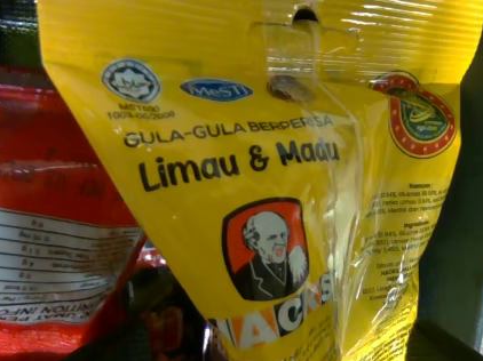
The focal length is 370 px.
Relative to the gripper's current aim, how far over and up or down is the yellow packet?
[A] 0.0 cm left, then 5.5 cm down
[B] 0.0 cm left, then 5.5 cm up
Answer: B
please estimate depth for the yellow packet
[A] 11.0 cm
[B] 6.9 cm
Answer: B
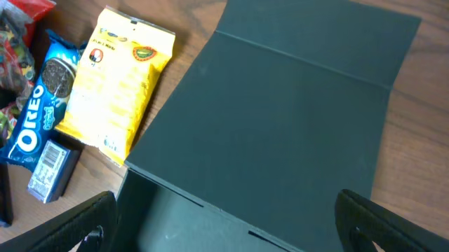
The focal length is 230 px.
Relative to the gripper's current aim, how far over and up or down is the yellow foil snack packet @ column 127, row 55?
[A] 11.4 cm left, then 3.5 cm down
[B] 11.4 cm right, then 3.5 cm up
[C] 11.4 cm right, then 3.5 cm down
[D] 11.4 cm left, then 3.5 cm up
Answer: D
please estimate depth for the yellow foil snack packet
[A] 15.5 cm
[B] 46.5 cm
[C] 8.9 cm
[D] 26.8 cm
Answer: D
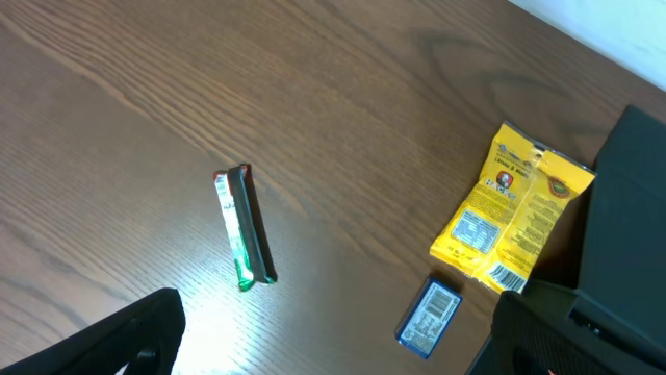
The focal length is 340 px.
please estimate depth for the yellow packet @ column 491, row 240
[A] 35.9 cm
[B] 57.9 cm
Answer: A
